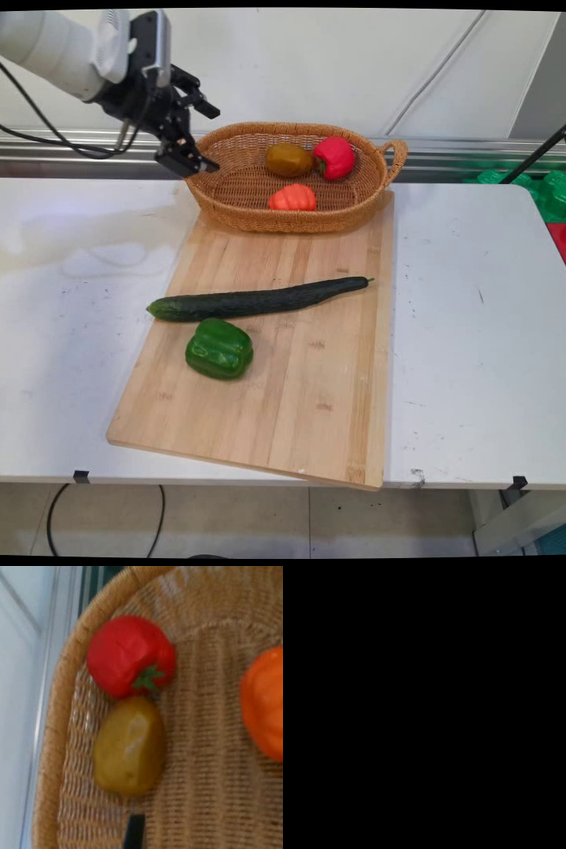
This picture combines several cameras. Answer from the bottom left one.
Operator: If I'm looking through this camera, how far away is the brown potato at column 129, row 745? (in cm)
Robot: 38.5 cm
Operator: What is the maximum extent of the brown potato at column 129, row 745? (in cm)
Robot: 8.9 cm
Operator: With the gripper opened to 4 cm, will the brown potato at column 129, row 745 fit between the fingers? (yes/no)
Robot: no
